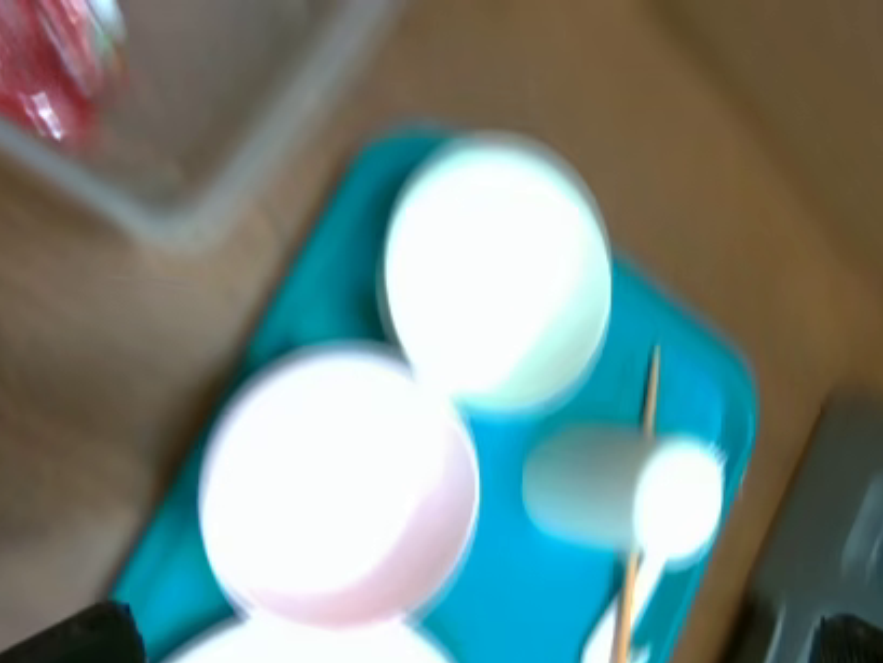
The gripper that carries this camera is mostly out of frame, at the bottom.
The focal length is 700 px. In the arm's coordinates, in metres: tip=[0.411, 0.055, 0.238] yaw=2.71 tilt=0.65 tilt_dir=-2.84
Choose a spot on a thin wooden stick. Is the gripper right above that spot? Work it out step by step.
Thin wooden stick: pixel (655, 370)
Going straight down, the gripper lands at: (221, 459)
Offset right in the picture ~ 0.256 m
Offset up in the picture ~ 0.034 m
Picture right, in the arm's axes = (cos(yaw), sin(yaw)) = (cos(2.71), sin(2.71)) = (-0.908, 0.418)
Picture up, in the arm's axes = (-sin(yaw), cos(yaw)) = (-0.418, -0.908)
Move = offset right * picture right + offset up * picture up = 0.256 * (-0.908, 0.418) + 0.034 * (-0.418, -0.908) = (-0.247, 0.076) m
New position = tip + move = (0.411, 0.055) + (-0.247, 0.076) = (0.164, 0.131) m
Length of the move = sqrt((-0.247)**2 + 0.076**2) = 0.258 m
Lined up (within 0.02 m)? 0.258 >= 0.02, so no
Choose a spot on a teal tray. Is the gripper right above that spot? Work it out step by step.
Teal tray: pixel (514, 614)
Going straight down, the gripper lands at: (221, 459)
Offset right in the picture ~ 0.161 m
Offset up in the picture ~ -0.101 m
Picture right, in the arm's axes = (cos(yaw), sin(yaw)) = (cos(2.71), sin(2.71)) = (-0.908, 0.418)
Picture up, in the arm's axes = (-sin(yaw), cos(yaw)) = (-0.418, -0.908)
Move = offset right * picture right + offset up * picture up = 0.161 * (-0.908, 0.418) + (-0.101) * (-0.418, -0.908) = (-0.104, 0.159) m
New position = tip + move = (0.411, 0.055) + (-0.104, 0.159) = (0.307, 0.214) m
Length of the move = sqrt((-0.104)**2 + 0.159**2) = 0.190 m
Lined up (within 0.02 m)? 0.190 >= 0.02, so no
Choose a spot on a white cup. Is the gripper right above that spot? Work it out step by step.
White cup: pixel (620, 489)
Going straight down, the gripper lands at: (221, 459)
Offset right in the picture ~ 0.171 m
Offset up in the picture ~ -0.020 m
Picture right, in the arm's axes = (cos(yaw), sin(yaw)) = (cos(2.71), sin(2.71)) = (-0.908, 0.418)
Picture up, in the arm's axes = (-sin(yaw), cos(yaw)) = (-0.418, -0.908)
Move = offset right * picture right + offset up * picture up = 0.171 * (-0.908, 0.418) + (-0.020) * (-0.418, -0.908) = (-0.147, 0.090) m
New position = tip + move = (0.411, 0.055) + (-0.147, 0.090) = (0.264, 0.145) m
Length of the move = sqrt((-0.147)**2 + 0.090**2) = 0.172 m
Lined up (within 0.02 m)? 0.172 >= 0.02, so no
